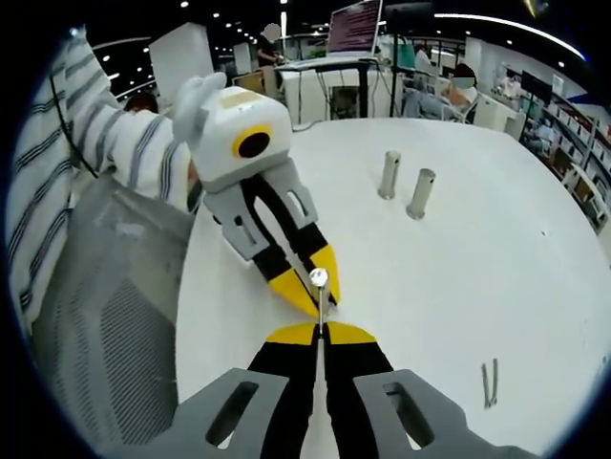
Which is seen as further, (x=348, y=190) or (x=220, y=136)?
(x=348, y=190)

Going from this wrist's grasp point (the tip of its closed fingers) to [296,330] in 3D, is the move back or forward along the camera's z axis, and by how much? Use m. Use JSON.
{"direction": "back", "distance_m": 0.031}

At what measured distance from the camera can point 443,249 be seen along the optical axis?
0.664 ft

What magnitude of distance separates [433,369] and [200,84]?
27.9cm

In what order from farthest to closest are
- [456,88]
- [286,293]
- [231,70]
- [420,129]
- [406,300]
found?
[231,70], [456,88], [420,129], [406,300], [286,293]

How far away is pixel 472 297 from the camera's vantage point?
159mm

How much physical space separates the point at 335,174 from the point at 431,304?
0.230 m

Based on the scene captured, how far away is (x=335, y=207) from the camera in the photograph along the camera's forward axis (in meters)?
0.259

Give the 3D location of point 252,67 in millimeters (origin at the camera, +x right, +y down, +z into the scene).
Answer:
(-1546, -4080, 3537)

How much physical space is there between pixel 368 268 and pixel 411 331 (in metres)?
0.077

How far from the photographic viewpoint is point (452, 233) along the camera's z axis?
215mm

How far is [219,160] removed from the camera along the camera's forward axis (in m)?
0.112

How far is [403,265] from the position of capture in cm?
19.6

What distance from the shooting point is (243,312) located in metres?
0.176

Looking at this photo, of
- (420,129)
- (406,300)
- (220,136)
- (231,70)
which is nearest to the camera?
(220,136)

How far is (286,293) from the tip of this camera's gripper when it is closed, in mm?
35

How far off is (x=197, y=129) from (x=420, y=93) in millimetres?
2177

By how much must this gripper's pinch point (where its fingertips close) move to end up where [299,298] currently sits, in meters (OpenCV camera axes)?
(-0.016, -0.014, 0.018)

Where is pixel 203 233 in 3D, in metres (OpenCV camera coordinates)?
(-0.153, 0.000, 0.248)

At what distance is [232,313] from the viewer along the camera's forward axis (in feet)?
0.577

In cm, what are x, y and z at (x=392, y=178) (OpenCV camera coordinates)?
(9.9, -7.1, 23.9)

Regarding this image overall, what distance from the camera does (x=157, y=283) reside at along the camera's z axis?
0.602 feet

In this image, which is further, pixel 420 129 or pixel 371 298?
pixel 420 129

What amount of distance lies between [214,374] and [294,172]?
0.198 m

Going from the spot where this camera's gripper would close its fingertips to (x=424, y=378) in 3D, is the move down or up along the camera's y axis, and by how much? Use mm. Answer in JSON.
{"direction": "down", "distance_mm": 61}

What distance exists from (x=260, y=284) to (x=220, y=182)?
0.110 m

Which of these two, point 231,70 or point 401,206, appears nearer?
point 401,206
